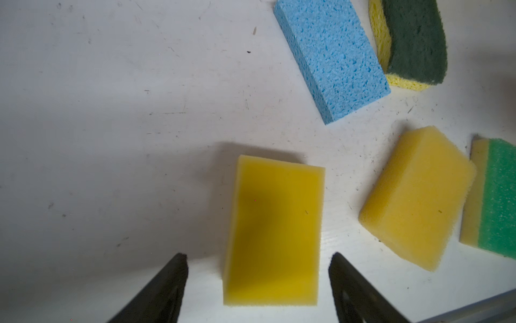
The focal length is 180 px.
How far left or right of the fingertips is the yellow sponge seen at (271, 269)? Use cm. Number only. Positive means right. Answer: 1.0
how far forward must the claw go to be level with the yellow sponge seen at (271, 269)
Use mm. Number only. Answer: 20
